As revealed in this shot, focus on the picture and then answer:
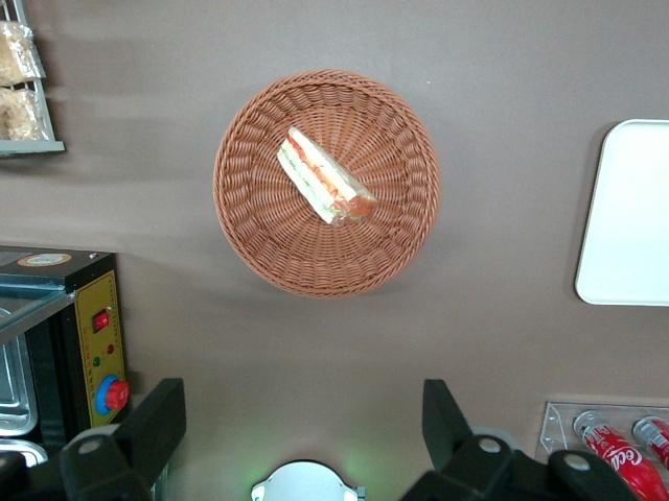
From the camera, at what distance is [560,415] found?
26.14 inches

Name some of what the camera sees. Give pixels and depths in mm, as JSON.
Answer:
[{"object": "basket", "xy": [324, 256], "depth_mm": 589}]

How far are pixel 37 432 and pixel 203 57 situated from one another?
1.799 feet

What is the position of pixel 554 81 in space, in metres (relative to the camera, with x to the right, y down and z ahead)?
(0.287, -0.230, 0.533)

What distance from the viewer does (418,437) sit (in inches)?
27.07

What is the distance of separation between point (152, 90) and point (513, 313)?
0.615 metres

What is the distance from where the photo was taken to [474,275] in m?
0.607

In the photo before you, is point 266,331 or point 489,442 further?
point 266,331

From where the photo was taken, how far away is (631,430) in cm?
66.3

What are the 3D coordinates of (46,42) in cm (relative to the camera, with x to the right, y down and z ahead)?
(-38.4, -28.3, 53.4)

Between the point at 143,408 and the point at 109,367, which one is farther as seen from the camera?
the point at 109,367

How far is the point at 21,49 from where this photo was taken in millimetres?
509

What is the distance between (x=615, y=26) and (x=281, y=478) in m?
0.819

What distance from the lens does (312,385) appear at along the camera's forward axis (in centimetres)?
66.4

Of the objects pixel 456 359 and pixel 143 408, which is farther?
pixel 456 359

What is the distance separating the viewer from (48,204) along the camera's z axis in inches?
23.31

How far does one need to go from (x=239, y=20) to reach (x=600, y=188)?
54.1 cm

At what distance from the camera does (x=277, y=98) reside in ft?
1.645
